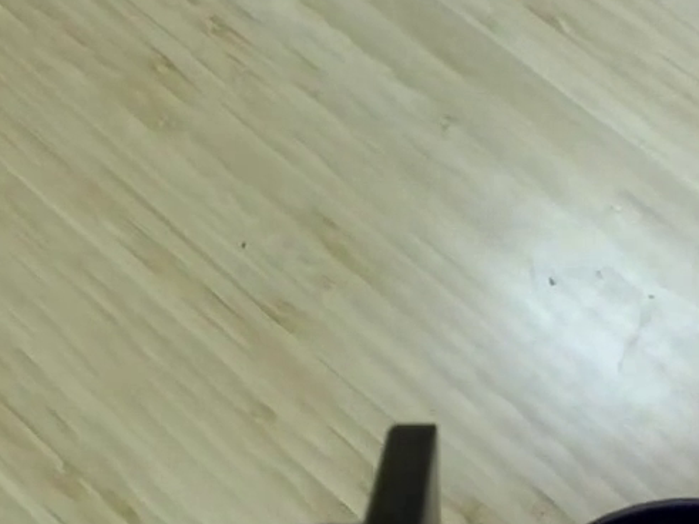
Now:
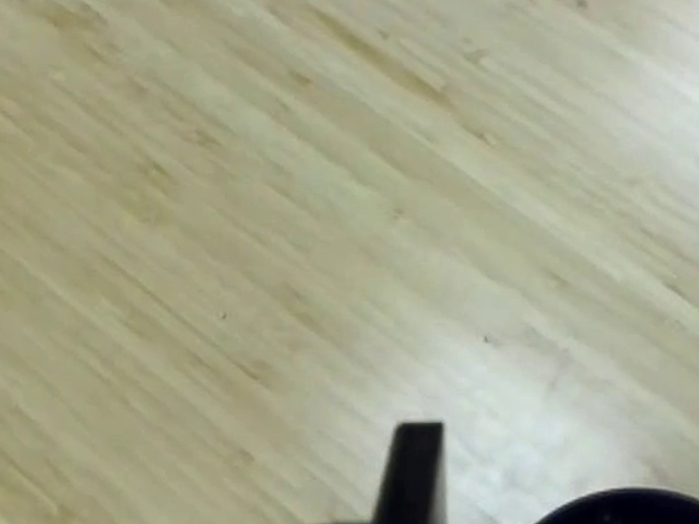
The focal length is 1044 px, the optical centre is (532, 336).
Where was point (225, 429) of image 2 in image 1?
[245, 381]
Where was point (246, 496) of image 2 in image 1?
[269, 460]
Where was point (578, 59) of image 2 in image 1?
out of view
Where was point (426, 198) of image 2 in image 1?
[483, 101]
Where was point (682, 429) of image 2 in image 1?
out of view
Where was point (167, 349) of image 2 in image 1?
[179, 284]
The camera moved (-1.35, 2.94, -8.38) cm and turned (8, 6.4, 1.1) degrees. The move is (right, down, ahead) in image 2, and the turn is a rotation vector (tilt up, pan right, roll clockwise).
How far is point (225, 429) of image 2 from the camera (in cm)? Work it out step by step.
Match in image 1: (245, 381)
Lens distortion: small
With the camera's turn undone = (245, 381) rotated by (-8, -6.4, -1.1) degrees = (111, 541)
Parallax in x = 111 - 225 = -114 px
Pixels from centre = 111 - 532 = -421 px
Depth = (focal length × move right - pixels from centre × move ahead) / parallax = (1044 × (-1.35) - (-421) × (-8.38)) / (-114) = (-1409.4 - 3527.98) / (-114) = -4937.38 / (-114) = 43.3 cm
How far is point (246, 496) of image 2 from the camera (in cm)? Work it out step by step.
Match in image 1: (269, 460)
Lens distortion: small
With the camera's turn undone = (269, 460) rotated by (-8, -6.4, -1.1) degrees = (135, 625)
Parallax in y = 625 - 496 = 129 px
Pixels from centre = 625 - 336 = 289 px
Depth = (focal length × move down - pixels from centre × move ahead) / parallax = (1044 × 2.94 - 289 × (-8.38)) / 129 = (3069.36 - (-2421.82)) / 129 = 5491.18 / 129 = 42.6 cm
